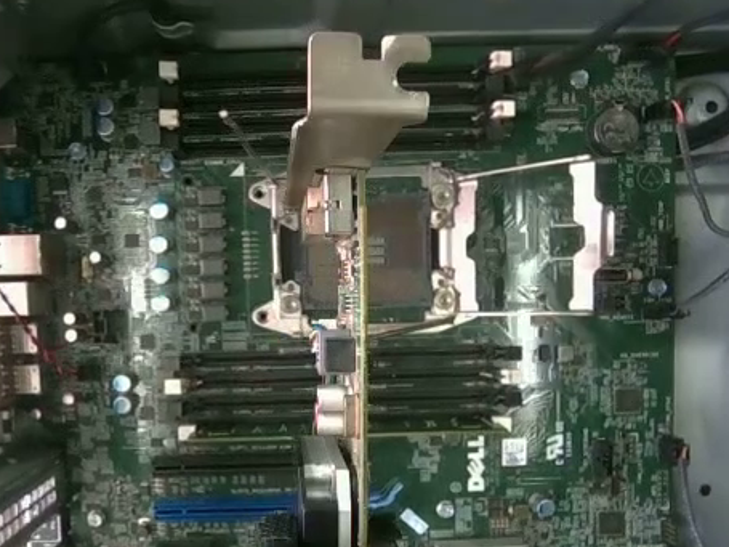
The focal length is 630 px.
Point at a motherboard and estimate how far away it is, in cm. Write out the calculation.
Position in the image: (515, 255)
Endpoints: (9, 351), (671, 334)
Size in the image = sqrt((671 - 9)^2 + (351 - 334)^2) = 662 px
Physical size ≈ 30.1 cm
Depth = focal length * physical size / size in the image = 630 * 30.1 / 662 = 28.6 cm
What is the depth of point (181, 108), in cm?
27.7
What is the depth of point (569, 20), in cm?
26.5
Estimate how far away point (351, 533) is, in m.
0.137
